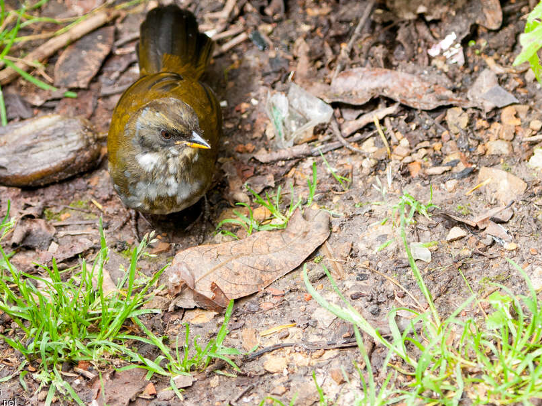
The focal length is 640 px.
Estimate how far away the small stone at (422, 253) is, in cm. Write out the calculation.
Endpoints: (410, 253), (431, 253)
True size ≈ 11.8 cm
Size in the image = 431 − 410 = 21 px
Depth = focal length × true size ÷ size in the image = 640 × 11.8 ÷ 21 = 359.6 cm
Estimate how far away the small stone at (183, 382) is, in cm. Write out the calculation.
Endpoints: (172, 379), (195, 379)
True size ≈ 11.8 cm
Size in the image = 195 − 172 = 23 px
Depth = focal length × true size ÷ size in the image = 640 × 11.8 ÷ 23 = 328.3 cm
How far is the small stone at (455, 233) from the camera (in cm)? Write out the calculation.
Endpoints: (445, 239), (467, 232)
True size ≈ 13.2 cm
Size in the image = √((467 − 445)² + (239 − 232)²) = 23 px
Depth = focal length × true size ÷ size in the image = 640 × 13.2 ÷ 23 = 367.3 cm
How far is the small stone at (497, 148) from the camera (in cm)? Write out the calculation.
Endpoints: (486, 147), (512, 147)
True size ≈ 17.3 cm
Size in the image = 512 − 486 = 26 px
Depth = focal length × true size ÷ size in the image = 640 × 17.3 ÷ 26 = 425.8 cm
